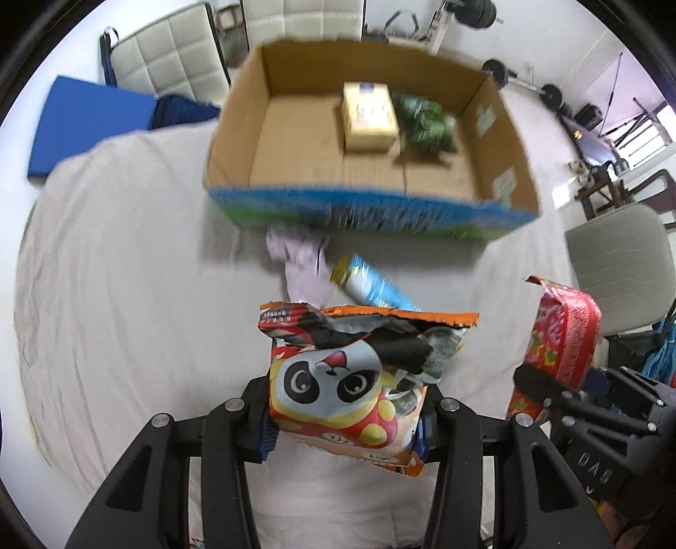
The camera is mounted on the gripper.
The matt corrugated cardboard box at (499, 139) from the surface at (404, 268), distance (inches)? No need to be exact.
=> Approx. 8 in.
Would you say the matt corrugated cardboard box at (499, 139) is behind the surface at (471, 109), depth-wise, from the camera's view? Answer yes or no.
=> No.
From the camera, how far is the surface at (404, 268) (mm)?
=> Approx. 288 mm.
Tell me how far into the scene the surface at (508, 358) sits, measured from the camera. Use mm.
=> Approx. 278 mm.
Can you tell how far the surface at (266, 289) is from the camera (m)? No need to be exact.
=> Approx. 0.27 m.
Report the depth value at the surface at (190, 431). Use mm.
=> Approx. 65 mm.
